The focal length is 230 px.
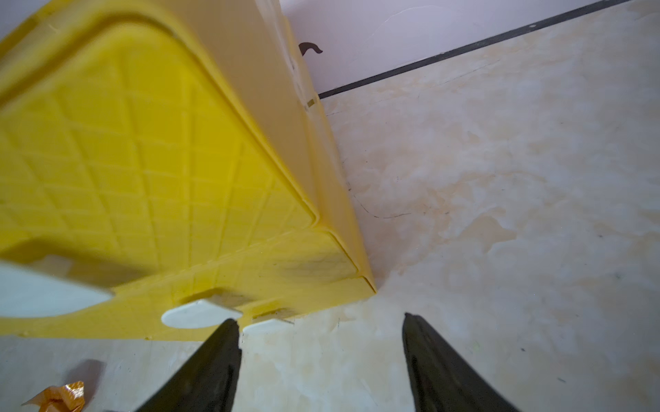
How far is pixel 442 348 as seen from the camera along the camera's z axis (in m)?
0.076

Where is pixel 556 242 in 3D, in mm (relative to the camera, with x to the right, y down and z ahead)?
(188, 33, 185)

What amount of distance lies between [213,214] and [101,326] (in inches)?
6.13

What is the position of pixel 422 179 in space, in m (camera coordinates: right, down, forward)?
(0.109, -0.019, 0.250)

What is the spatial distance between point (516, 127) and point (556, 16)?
210mm

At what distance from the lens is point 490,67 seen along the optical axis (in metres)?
0.289

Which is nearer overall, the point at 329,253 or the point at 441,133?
the point at 329,253

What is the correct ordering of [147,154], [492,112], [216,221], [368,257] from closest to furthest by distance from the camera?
1. [147,154]
2. [216,221]
3. [368,257]
4. [492,112]

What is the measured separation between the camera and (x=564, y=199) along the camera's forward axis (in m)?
0.196

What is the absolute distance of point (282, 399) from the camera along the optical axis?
200mm

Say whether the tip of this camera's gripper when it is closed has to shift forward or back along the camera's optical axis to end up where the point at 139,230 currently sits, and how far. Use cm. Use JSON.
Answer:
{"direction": "back", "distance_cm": 2.1}

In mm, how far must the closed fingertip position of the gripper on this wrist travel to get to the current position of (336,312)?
132

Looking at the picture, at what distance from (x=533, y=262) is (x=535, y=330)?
0.156ft

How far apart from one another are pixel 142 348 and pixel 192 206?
0.313m

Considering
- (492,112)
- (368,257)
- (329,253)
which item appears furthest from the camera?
(492,112)

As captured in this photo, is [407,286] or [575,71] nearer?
[407,286]

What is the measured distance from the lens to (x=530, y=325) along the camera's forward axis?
16.8cm

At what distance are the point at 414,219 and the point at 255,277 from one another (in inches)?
6.69

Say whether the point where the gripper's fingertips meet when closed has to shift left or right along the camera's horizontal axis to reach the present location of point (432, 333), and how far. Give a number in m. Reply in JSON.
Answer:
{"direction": "right", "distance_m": 0.039}

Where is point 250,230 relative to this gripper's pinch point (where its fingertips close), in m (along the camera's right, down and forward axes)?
(-0.027, -0.039, -0.009)

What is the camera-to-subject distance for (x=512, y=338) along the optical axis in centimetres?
16.8

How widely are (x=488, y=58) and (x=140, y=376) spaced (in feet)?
1.788

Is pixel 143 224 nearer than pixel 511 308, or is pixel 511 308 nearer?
pixel 143 224

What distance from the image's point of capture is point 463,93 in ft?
0.936

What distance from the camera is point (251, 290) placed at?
0.140 meters

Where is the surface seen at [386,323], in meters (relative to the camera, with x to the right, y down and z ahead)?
(0.056, 0.101, 0.200)

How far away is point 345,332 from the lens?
0.678 ft
